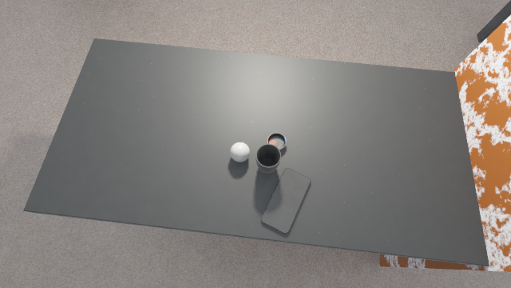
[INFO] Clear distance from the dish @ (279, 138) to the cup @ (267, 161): 1.8 centimetres
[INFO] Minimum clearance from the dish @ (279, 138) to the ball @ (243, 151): 5.4 centimetres
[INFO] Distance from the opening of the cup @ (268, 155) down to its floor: 8.0 centimetres
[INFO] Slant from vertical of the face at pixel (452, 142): 90 deg
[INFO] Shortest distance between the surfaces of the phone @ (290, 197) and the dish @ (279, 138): 5.3 centimetres
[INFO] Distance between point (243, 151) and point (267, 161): 8.0 centimetres
